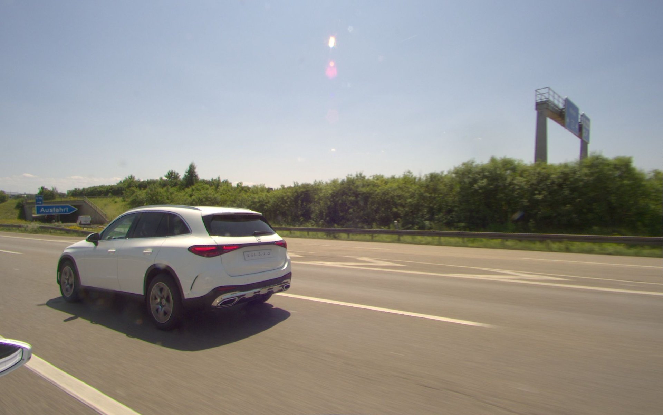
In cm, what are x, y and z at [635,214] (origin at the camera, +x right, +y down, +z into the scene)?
(1616, 6, 1806)

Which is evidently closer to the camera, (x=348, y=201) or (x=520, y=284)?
(x=520, y=284)

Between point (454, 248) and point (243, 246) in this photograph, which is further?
point (454, 248)

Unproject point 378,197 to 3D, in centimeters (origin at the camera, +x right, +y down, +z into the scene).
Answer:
(369, -126, 2684)

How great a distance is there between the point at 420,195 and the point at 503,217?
18.5 feet

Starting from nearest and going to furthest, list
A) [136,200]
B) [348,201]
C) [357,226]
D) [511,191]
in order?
[511,191] < [357,226] < [348,201] < [136,200]

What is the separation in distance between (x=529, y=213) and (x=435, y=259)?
13536mm

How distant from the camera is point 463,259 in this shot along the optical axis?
482 inches

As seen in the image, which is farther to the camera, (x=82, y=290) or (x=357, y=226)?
(x=357, y=226)

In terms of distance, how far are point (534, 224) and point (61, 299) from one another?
21.0 meters

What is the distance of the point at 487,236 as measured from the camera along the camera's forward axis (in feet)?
57.9

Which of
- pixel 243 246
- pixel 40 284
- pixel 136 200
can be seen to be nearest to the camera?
pixel 243 246

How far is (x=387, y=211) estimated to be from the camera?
1059 inches

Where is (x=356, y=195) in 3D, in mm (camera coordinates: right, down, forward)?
(2289, -1624, 31529)

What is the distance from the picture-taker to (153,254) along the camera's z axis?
4.65 metres

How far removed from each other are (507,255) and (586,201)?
11.6m

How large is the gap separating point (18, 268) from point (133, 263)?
26.3 feet

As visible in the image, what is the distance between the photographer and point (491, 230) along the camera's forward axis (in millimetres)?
21506

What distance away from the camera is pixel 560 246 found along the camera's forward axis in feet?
56.1

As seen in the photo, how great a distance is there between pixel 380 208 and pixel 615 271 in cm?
1874

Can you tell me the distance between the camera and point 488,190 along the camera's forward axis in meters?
21.0

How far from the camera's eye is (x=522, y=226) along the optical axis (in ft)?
68.8

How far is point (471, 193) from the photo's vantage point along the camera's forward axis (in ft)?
72.0
